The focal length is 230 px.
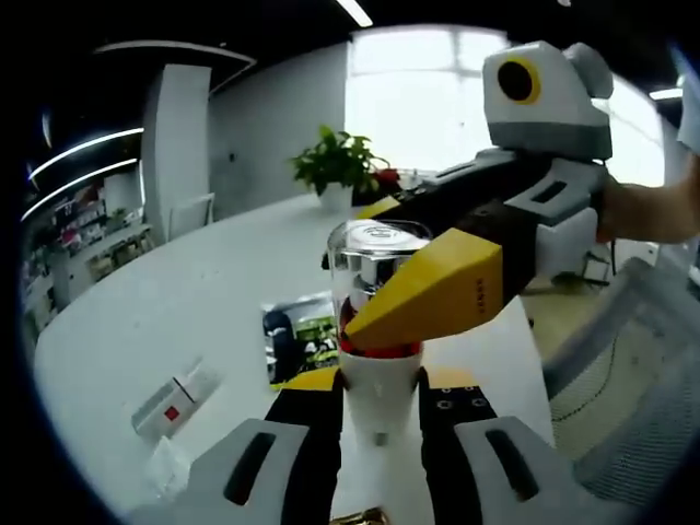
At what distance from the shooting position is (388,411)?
0.316ft

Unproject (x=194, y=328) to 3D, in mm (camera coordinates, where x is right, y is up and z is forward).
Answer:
(-263, -87, 258)

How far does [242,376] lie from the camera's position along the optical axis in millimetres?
200

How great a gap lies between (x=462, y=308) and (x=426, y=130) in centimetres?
229.3

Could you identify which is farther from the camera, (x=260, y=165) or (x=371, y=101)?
(x=260, y=165)

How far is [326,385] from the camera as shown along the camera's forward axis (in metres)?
0.087

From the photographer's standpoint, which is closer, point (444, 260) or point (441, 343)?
point (444, 260)

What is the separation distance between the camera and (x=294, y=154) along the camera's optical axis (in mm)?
2206

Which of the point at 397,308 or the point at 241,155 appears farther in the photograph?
the point at 241,155

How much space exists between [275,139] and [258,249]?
230.7cm

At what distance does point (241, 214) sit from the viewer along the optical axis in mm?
1021

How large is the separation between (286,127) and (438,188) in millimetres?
2696

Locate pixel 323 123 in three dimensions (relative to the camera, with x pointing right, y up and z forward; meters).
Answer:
(-0.515, 1.512, 2.014)

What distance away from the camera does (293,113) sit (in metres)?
2.010

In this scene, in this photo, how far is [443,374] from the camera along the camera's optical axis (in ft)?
0.302

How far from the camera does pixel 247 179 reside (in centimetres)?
243.1

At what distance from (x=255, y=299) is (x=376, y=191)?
913mm

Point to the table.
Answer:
(164,318)
